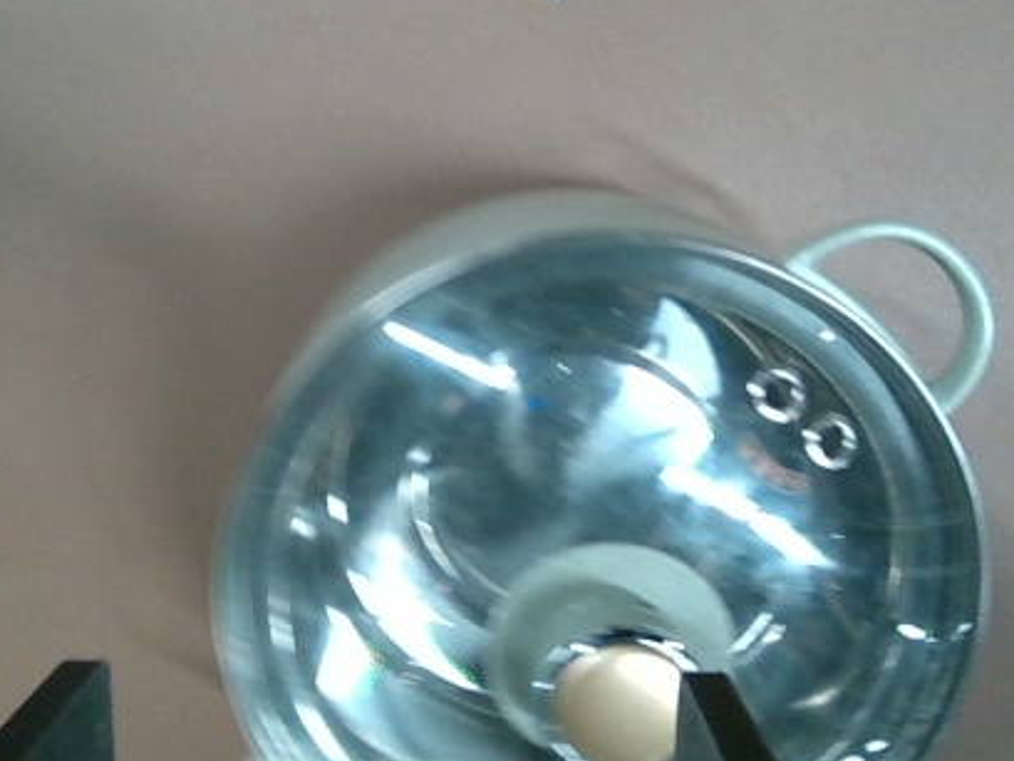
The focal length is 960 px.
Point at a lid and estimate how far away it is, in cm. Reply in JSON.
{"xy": [633, 447], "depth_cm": 39.1}
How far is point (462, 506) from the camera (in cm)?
39.7
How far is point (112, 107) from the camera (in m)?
0.398
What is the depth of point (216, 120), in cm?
39.8
